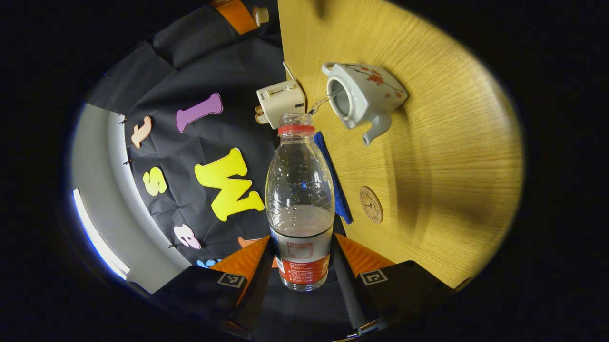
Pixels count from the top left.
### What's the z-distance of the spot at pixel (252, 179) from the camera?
65.4 centimeters

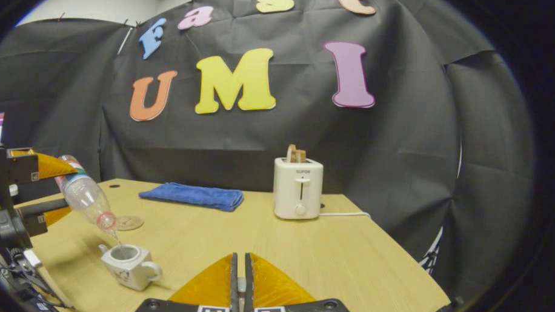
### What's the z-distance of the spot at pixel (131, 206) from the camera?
44.2 centimeters

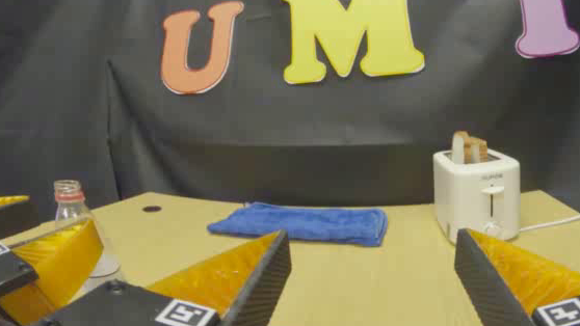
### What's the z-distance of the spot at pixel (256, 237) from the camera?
64.5 centimeters

